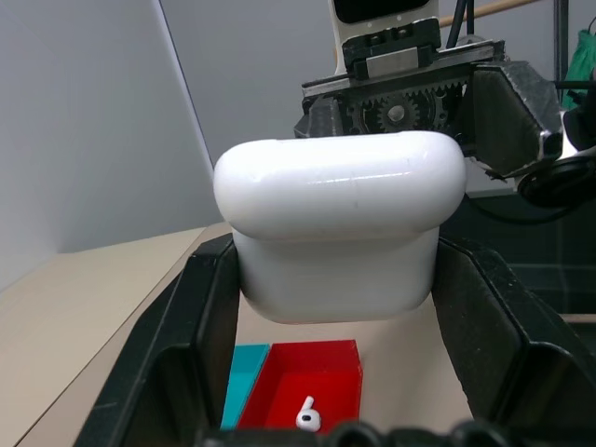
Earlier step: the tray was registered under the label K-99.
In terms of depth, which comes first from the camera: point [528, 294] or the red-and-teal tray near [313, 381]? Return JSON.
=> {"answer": "point [528, 294]"}
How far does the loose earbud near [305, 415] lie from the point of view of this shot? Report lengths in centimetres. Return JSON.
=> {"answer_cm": 25.3}
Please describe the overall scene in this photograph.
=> A black robotic gripper holds a glossy white rounded case above a light beige surface. Below it are a red tray containing a small white earbud and a teal section beside the red one. Another gripper mechanism with visible gears appears at the top, against a grey background.
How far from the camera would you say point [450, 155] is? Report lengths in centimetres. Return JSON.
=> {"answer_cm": 6.9}
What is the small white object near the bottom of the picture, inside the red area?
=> It is a white earbud.
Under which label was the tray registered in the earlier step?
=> The tray was registered under the label K-99.
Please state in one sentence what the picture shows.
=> The picture shows a glossy white case held between black gripper fingers, with red and teal compartments on the surface below.
